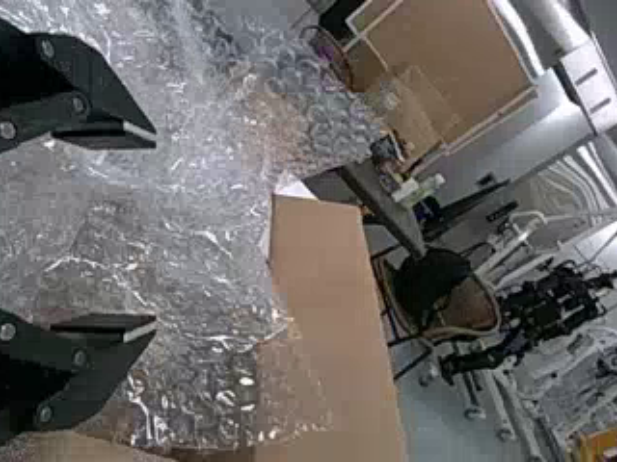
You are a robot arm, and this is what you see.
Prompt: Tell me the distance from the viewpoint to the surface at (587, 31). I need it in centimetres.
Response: 355.9

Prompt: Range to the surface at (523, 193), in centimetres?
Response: 455.0

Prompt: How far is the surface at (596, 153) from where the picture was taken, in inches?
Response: 177.0

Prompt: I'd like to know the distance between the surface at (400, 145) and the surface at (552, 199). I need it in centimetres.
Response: 373.9

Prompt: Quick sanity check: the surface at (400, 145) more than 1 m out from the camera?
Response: Yes.

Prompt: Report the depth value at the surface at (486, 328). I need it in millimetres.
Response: 1985

